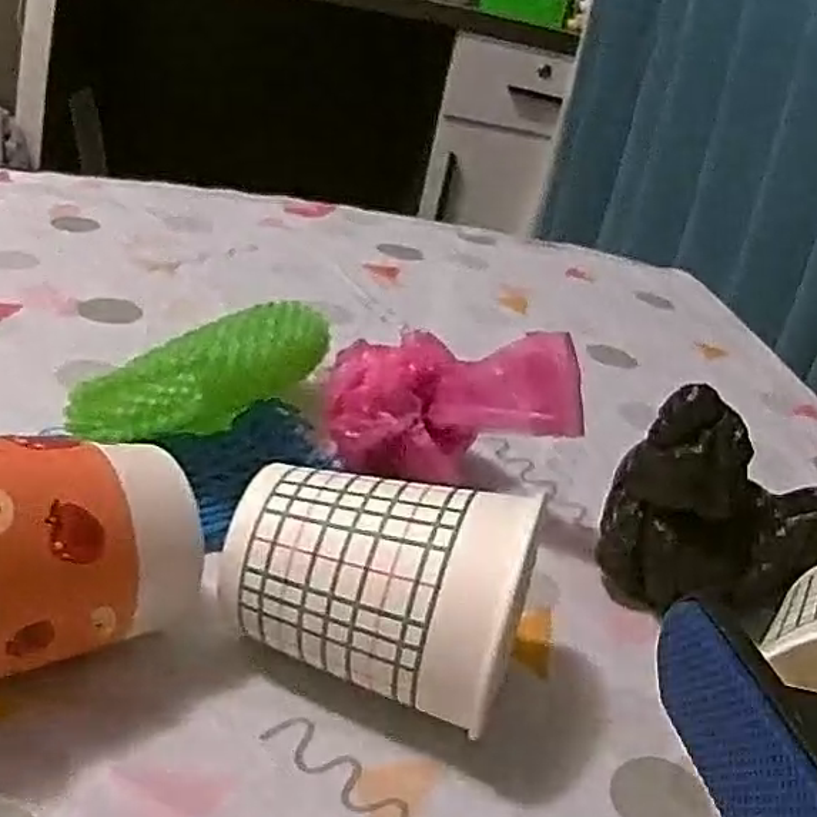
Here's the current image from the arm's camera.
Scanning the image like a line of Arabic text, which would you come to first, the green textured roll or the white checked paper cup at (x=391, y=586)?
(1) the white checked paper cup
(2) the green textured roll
(1) the white checked paper cup
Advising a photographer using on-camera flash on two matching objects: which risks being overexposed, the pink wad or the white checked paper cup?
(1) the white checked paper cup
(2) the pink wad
(1) the white checked paper cup
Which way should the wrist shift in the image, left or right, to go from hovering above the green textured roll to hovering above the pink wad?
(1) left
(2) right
(2) right
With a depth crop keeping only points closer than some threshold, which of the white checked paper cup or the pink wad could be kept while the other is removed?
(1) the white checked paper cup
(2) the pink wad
(1) the white checked paper cup
